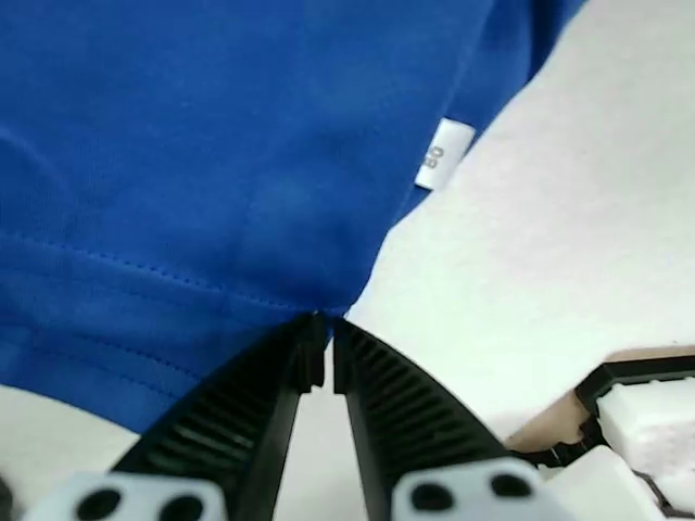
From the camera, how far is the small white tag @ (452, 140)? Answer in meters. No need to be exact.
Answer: Approx. 0.11m.
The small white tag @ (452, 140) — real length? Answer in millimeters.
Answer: Approx. 16mm.
